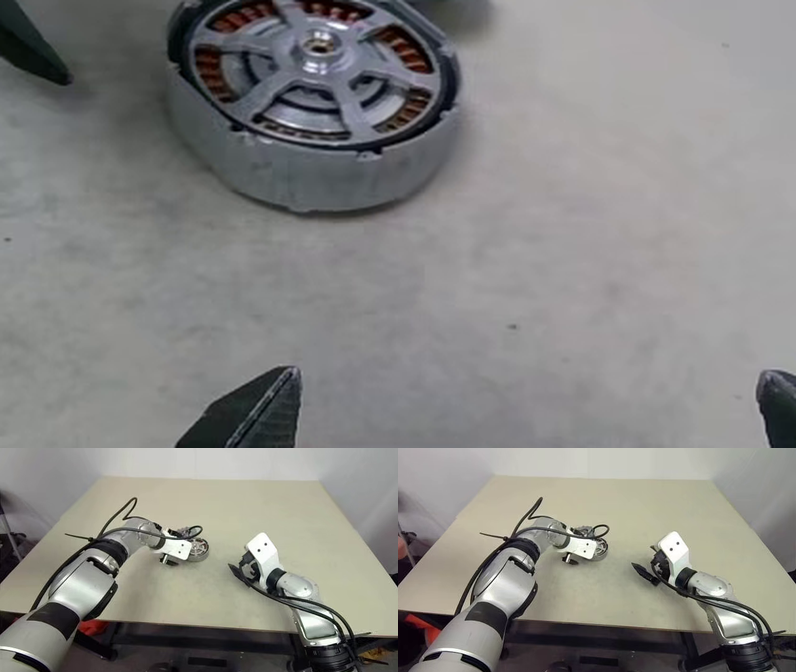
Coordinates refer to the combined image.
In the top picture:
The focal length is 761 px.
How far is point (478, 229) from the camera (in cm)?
23.2
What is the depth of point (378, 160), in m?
0.211
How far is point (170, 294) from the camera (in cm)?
19.2
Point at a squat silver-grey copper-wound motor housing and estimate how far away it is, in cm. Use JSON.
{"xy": [312, 96], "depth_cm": 22.1}
